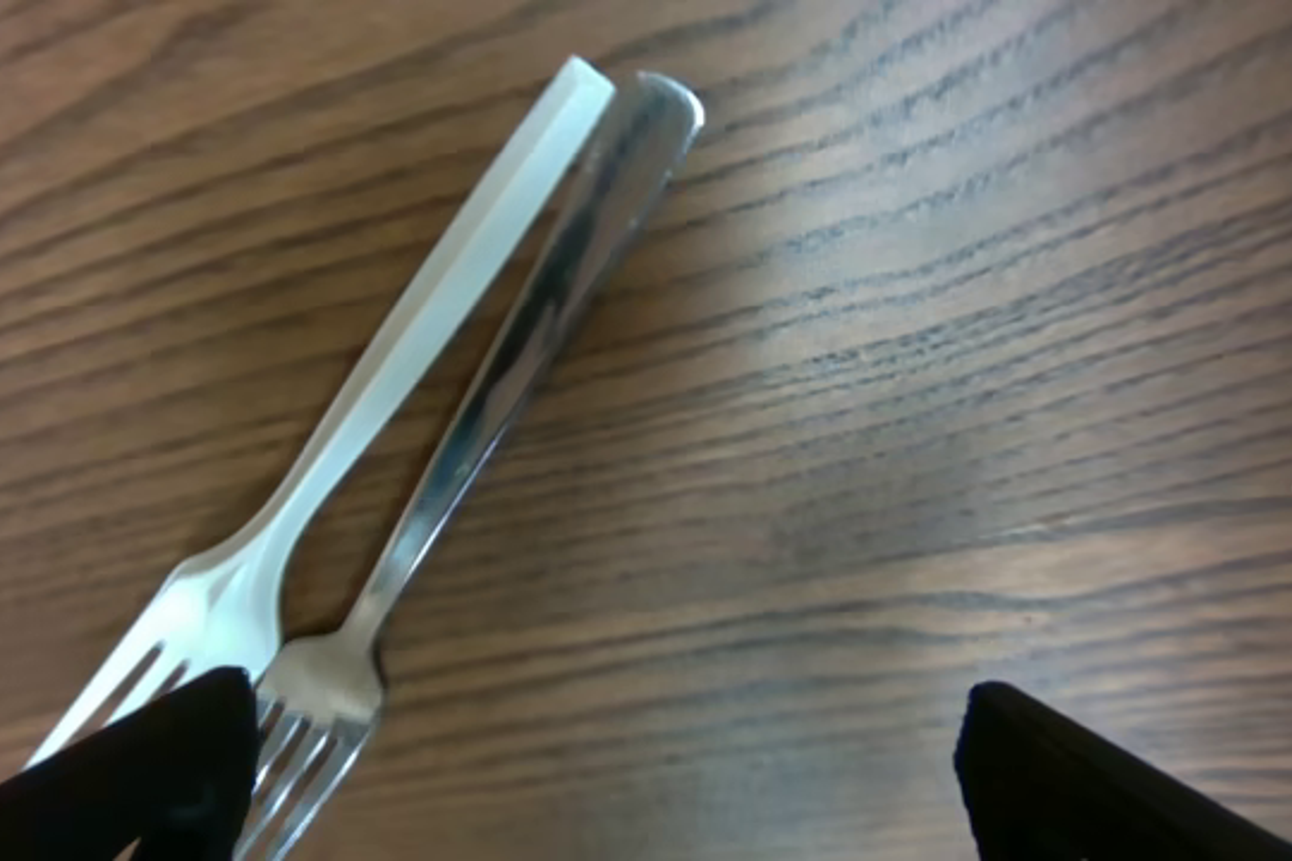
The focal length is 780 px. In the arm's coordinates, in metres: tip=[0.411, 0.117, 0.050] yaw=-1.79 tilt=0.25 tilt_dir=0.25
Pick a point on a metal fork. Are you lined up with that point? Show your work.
Metal fork: at (319, 685)
Spot straight below the gripper: (640, 547)
Offset right in the picture ~ -0.066 m
Offset up in the picture ~ -0.033 m
Picture right, in the arm's axes = (cos(yaw), sin(yaw)) = (cos(-1.79), sin(-1.79)) = (-0.217, -0.976)
Picture up, in the arm's axes = (-sin(yaw), cos(yaw)) = (0.976, -0.217)
Move = offset right * picture right + offset up * picture up = -0.066 * (-0.217, -0.976) + (-0.033) * (0.976, -0.217) = (-0.018, 0.072) m
Target = tip + move = (0.411, 0.117) + (-0.018, 0.072) = (0.393, 0.189) m
Distance to move = sqrt((-0.018)**2 + 0.072**2) = 0.074 m
Lined up (within 0.02 m)? 0.074 >= 0.02, so no
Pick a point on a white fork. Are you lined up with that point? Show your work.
White fork: at (209, 623)
Spot straight below the gripper: (640, 547)
Offset right in the picture ~ -0.089 m
Offset up in the picture ~ -0.020 m
Picture right, in the arm's axes = (cos(yaw), sin(yaw)) = (cos(-1.79), sin(-1.79)) = (-0.217, -0.976)
Picture up, in the arm's axes = (-sin(yaw), cos(yaw)) = (0.976, -0.217)
Move = offset right * picture right + offset up * picture up = -0.089 * (-0.217, -0.976) + (-0.020) * (0.976, -0.217) = (0.000, 0.091) m
Target = tip + move = (0.411, 0.117) + (0.000, 0.091) = (0.411, 0.208) m
Distance to move = sqrt(0.000**2 + 0.091**2) = 0.091 m
Lined up (within 0.02 m)? 0.091 >= 0.02, so no
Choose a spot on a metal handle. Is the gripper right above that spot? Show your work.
Metal handle: at (644, 132)
Spot straight below the gripper: (640, 547)
Offset right in the picture ~ 0.000 m
Offset up in the picture ~ 0.075 m
Picture right, in the arm's axes = (cos(yaw), sin(yaw)) = (cos(-1.79), sin(-1.79)) = (-0.217, -0.976)
Picture up, in the arm's axes = (-sin(yaw), cos(yaw)) = (0.976, -0.217)
Move = offset right * picture right + offset up * picture up = 0.000 * (-0.217, -0.976) + 0.075 * (0.976, -0.217) = (0.073, -0.016) m
Target = tip + move = (0.411, 0.117) + (0.073, -0.016) = (0.484, 0.101) m
Distance to move = sqrt(0.073**2 + (-0.016)**2) = 0.075 m
Lined up (within 0.02 m)? 0.075 >= 0.02, so no
